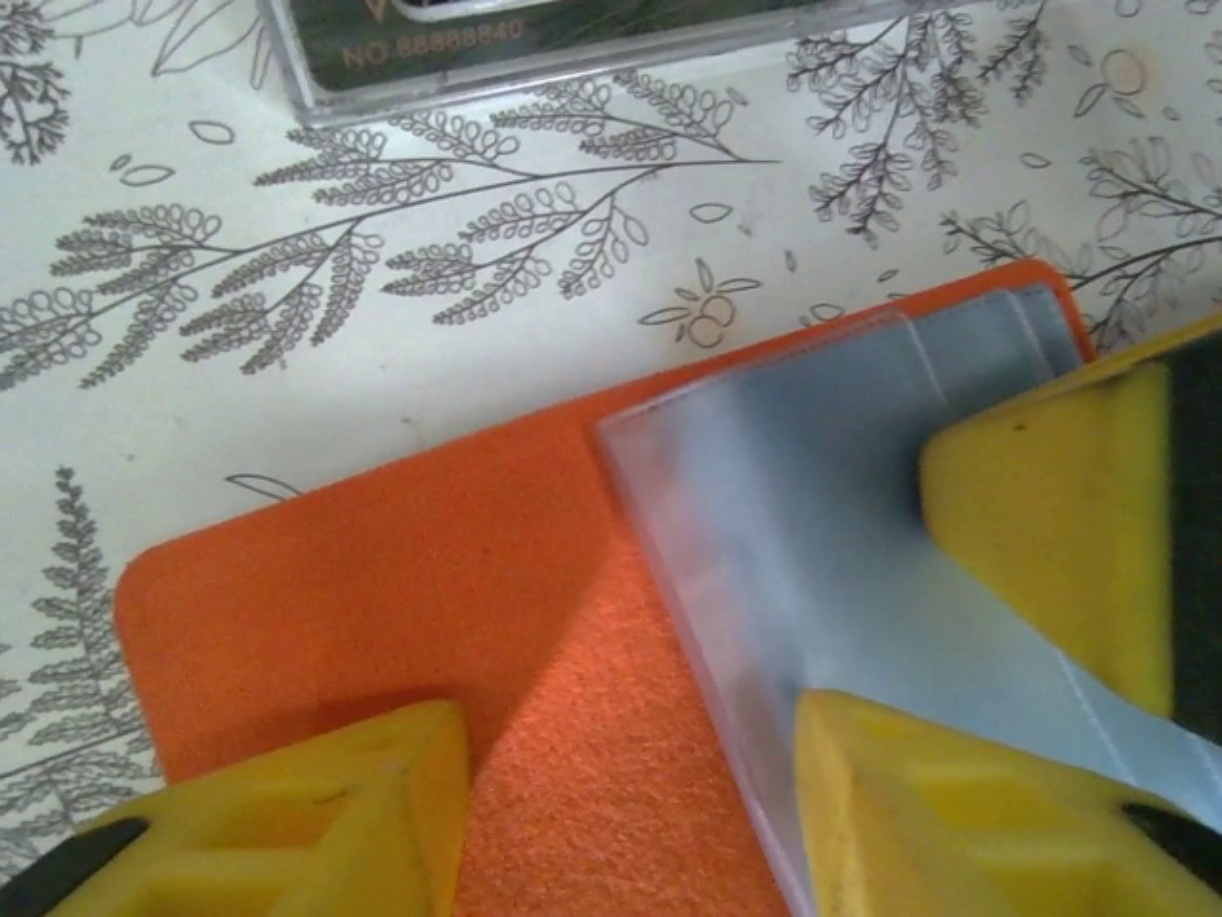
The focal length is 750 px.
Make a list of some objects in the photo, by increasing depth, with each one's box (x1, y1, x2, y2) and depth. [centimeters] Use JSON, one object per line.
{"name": "yellow and black object", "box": [920, 315, 1222, 741], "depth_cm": 7.4}
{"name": "orange felt mat", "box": [116, 315, 861, 917], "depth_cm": 9.8}
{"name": "clear plastic case", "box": [260, 0, 955, 126], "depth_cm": 9.8}
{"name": "clear plastic case", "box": [601, 287, 1222, 917], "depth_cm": 10.7}

